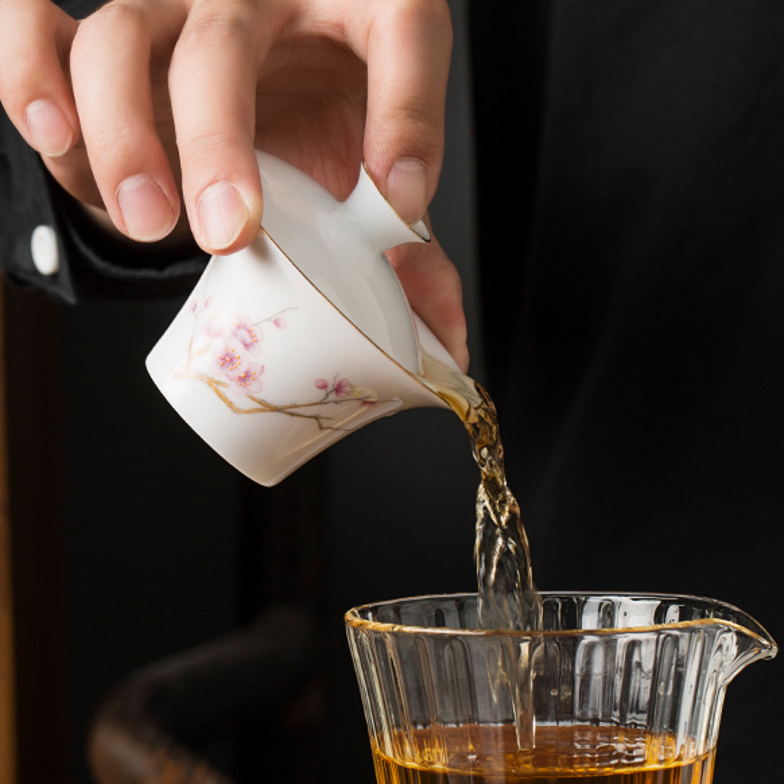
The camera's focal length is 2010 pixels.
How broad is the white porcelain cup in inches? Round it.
3 inches
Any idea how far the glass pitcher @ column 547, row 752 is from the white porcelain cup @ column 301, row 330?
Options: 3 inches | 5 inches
5 inches
